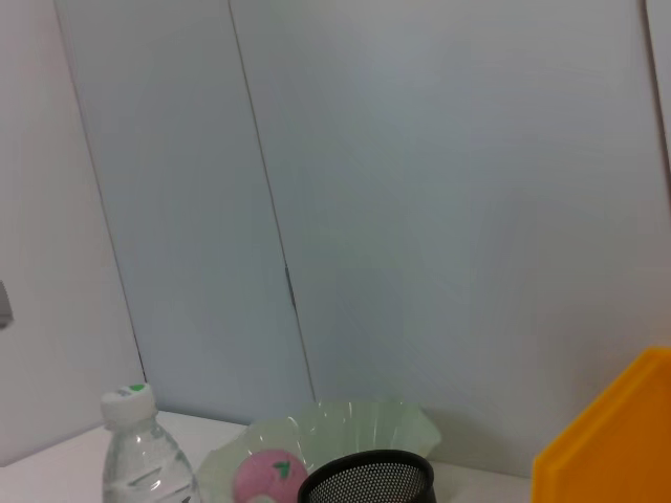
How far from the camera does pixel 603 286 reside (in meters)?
0.467

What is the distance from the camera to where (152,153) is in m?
0.834

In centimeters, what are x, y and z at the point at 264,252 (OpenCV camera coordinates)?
(-8.9, -0.1, 72.1)

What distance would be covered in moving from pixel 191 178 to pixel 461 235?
0.387 meters

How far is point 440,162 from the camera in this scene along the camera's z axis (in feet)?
1.754

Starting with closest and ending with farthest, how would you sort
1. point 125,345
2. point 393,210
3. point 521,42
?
point 521,42, point 393,210, point 125,345

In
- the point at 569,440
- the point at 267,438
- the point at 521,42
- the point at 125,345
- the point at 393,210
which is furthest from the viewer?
the point at 125,345

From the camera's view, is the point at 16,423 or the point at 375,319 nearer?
the point at 375,319

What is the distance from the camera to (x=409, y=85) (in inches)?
21.19

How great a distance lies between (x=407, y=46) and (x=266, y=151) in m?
0.209

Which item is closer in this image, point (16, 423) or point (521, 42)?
point (521, 42)

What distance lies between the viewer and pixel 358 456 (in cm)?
41.8

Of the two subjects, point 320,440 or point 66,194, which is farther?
point 66,194

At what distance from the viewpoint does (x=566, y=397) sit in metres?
0.509

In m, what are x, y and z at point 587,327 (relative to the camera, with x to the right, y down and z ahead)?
(0.185, 0.056, 0.482)

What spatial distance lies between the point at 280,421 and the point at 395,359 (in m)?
0.144

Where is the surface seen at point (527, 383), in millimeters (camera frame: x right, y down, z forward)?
(153, 108, 529)

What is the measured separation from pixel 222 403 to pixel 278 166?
364 mm

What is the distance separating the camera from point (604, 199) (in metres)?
0.452

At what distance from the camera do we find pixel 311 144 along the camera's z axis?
0.631 meters

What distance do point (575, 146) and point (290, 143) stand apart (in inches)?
11.59

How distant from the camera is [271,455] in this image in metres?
0.565

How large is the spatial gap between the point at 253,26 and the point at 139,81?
0.771ft
